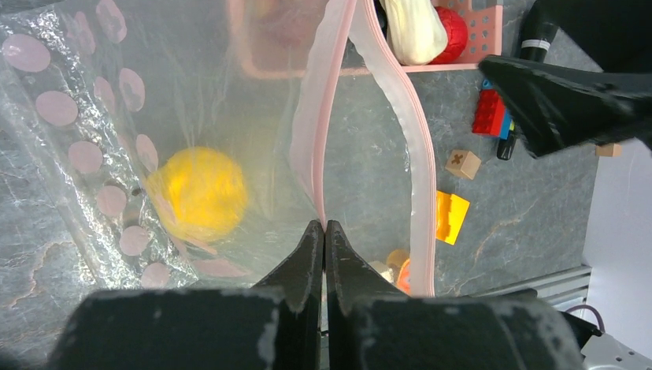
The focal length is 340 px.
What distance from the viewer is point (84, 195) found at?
11.49 inches

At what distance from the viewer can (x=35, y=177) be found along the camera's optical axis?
275 millimetres

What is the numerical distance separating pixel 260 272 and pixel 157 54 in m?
0.24

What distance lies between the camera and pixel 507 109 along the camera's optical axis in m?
0.24

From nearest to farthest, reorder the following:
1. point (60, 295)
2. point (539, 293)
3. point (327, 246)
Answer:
point (327, 246) < point (60, 295) < point (539, 293)

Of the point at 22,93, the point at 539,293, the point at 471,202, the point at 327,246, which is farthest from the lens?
the point at 539,293

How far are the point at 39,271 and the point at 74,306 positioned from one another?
0.138ft

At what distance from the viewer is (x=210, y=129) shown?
0.33 m

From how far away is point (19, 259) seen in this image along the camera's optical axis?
0.915ft

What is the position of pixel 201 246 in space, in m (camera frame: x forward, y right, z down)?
(0.337, -0.123, 0.061)

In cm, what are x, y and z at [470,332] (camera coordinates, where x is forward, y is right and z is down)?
(3.1, 1.3, 1.4)

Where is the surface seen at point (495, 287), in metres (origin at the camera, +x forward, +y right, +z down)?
(0.582, 0.293, 0.177)

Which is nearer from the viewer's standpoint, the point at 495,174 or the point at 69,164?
the point at 69,164

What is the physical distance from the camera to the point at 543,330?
31 millimetres

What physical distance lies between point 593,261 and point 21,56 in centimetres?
96.4

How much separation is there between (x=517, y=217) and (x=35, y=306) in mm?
647

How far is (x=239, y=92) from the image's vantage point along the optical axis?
0.33m

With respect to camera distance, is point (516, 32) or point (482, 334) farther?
point (516, 32)

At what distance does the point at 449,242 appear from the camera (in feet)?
1.53

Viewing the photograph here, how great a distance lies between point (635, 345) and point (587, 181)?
13.33 inches

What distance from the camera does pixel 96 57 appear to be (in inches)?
11.00

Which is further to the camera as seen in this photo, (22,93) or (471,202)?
(471,202)

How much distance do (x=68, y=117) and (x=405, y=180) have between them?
363 millimetres
